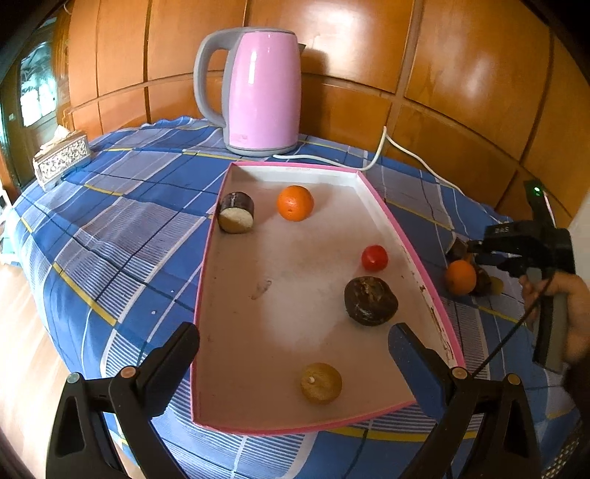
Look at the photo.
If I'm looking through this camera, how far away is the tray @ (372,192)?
approximately 10.6 inches
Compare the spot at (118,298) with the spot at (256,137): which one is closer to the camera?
the spot at (118,298)
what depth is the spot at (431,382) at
approximately 2.4 inches
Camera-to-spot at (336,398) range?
approximately 5.0 inches
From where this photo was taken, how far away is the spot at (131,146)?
approximately 16.2 inches
